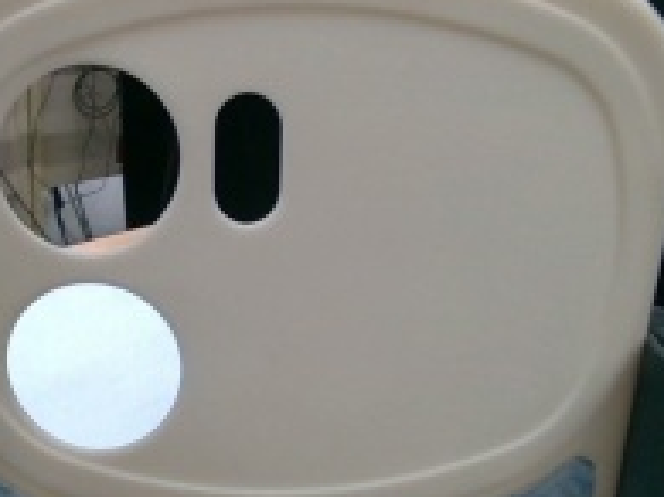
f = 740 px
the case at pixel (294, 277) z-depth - 3 inches
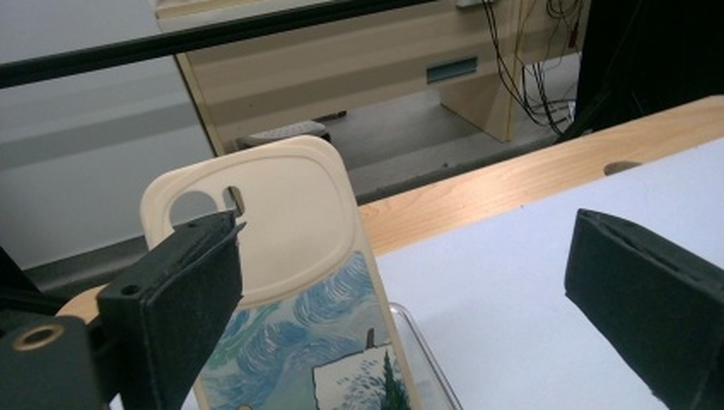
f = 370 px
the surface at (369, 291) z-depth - 6 inches
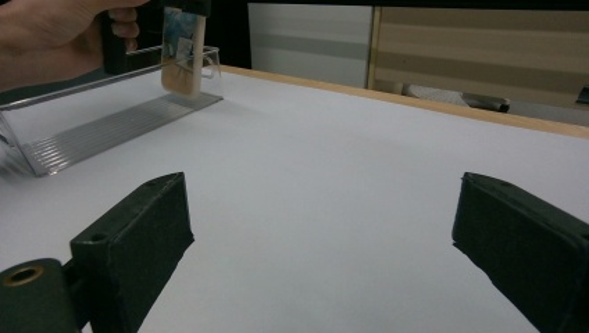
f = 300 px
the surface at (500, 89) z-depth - 49 inches
